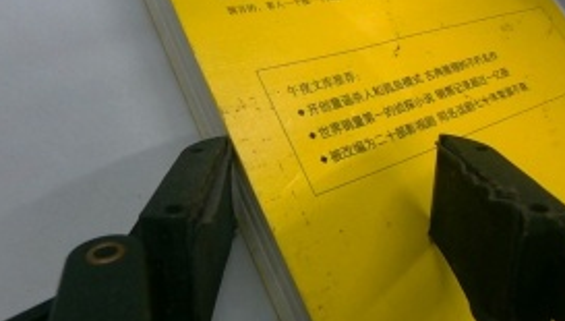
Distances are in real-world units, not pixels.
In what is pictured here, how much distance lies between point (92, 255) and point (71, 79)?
6.7cm

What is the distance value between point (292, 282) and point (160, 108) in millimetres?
61

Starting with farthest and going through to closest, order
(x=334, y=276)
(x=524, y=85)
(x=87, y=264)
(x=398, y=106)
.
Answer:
(x=524, y=85) → (x=398, y=106) → (x=334, y=276) → (x=87, y=264)

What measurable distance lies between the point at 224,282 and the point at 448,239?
0.168 ft

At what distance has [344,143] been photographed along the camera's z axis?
97 mm

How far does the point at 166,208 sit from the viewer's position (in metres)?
0.068

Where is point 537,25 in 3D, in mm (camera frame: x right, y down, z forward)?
(90, -48, 153)

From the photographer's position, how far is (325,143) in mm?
95

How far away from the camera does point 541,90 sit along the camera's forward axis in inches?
5.25

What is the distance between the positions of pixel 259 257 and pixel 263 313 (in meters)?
0.019

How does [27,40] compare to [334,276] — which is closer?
[334,276]

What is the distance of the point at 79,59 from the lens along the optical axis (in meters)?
0.118

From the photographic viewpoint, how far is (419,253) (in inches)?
3.61

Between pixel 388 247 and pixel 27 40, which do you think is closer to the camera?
pixel 388 247

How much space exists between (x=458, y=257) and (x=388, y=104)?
1.52 inches

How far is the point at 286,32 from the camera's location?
10.4 centimetres

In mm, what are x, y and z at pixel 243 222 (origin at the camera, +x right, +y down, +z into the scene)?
(-8, 13, 93)

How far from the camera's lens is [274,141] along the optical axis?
92 millimetres

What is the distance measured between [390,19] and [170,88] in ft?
0.206

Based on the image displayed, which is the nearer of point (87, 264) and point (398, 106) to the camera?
point (87, 264)

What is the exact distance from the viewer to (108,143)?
0.111 metres

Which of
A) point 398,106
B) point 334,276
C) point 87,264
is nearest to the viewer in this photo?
point 87,264

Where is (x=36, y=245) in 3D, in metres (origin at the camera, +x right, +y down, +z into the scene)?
(-0.052, 0.018, 0.098)
